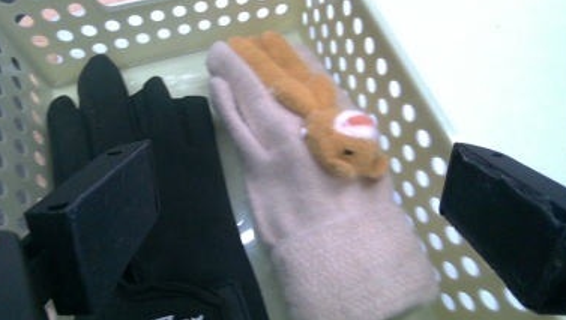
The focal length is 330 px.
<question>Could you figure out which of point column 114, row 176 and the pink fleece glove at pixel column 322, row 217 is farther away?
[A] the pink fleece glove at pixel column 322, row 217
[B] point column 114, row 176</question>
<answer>A</answer>
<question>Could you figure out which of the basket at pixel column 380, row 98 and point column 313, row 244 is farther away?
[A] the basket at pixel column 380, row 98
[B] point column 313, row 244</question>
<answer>A</answer>
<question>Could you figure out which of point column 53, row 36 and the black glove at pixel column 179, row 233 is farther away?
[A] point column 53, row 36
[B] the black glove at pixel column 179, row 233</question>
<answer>A</answer>
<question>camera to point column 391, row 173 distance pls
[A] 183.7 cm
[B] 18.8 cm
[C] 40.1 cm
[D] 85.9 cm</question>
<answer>B</answer>
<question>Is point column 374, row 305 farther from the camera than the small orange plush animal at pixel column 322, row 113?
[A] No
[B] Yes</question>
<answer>A</answer>
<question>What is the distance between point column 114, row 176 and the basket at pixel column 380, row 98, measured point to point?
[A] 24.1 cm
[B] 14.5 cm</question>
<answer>B</answer>
